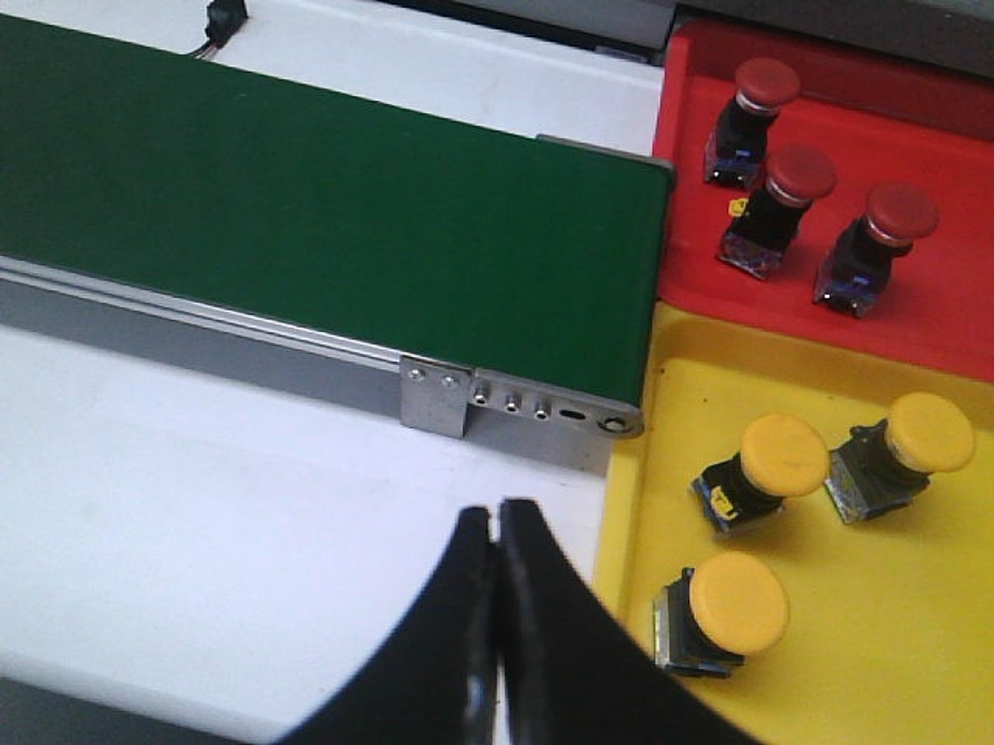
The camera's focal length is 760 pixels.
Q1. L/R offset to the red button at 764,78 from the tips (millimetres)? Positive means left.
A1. -153

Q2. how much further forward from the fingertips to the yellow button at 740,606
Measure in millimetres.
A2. 142

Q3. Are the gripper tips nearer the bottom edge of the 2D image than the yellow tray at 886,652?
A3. no

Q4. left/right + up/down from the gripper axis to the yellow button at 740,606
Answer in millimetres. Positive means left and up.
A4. (-89, -120)

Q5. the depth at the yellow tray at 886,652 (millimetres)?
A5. 360

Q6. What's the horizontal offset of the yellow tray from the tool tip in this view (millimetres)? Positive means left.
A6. -179

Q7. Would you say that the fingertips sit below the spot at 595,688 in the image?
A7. no

